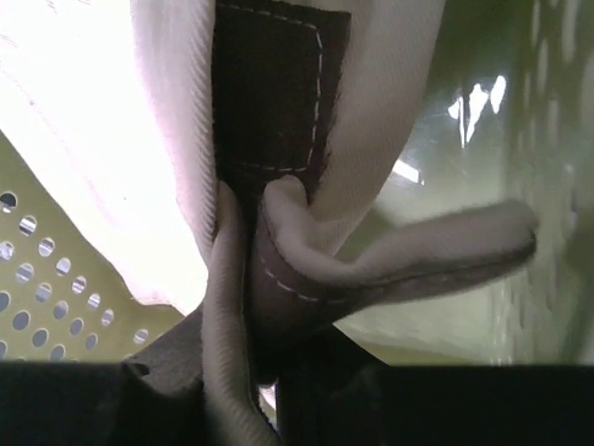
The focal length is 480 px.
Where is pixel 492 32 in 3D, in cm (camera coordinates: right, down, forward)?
(4.5, -4.4, 11.2)

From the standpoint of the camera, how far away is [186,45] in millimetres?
83

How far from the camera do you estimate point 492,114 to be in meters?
0.127

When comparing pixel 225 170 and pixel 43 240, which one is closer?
pixel 225 170

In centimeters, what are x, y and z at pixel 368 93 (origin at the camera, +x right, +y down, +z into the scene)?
(1.4, -2.6, 9.8)

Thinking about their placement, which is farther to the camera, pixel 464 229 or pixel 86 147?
pixel 86 147

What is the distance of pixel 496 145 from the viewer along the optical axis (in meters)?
0.133

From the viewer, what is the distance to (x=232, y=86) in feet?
0.327

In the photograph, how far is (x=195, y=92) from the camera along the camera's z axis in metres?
0.085

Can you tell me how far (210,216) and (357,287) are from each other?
0.040 meters

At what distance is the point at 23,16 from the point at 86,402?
0.394 feet

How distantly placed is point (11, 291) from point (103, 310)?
5.6 cm

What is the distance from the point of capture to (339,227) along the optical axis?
109 mm

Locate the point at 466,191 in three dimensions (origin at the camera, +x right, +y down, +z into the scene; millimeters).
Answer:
(51, -10, 148)

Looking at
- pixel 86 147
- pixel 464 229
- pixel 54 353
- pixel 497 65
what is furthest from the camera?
pixel 54 353

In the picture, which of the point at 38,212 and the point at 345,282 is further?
the point at 38,212

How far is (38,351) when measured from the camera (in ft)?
0.721

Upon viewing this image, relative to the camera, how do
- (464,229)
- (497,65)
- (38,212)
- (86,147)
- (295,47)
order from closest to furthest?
(464,229), (295,47), (497,65), (86,147), (38,212)

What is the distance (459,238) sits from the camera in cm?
6.2

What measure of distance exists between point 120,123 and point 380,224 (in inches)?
3.63

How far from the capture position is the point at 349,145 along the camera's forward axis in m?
0.103

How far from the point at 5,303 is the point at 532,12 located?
217 mm

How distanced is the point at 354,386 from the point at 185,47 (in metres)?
0.070
